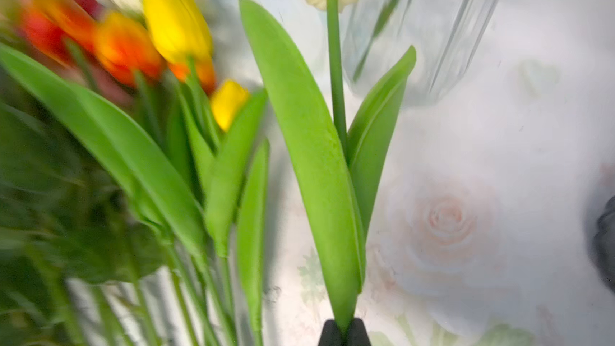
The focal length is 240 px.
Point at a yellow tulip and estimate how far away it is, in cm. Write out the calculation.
Pixel: (177, 26)
Endpoints: (149, 30), (201, 13)
Span in the image = sqrt((201 - 149)**2 + (30 - 13)**2) = 55 px
True span ~ 3.4 cm
Depth = focal length * true span / span in the image = 240 * 3.4 / 55 = 14.8 cm
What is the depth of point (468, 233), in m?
0.198
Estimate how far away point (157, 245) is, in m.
0.169
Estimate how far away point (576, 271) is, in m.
0.196
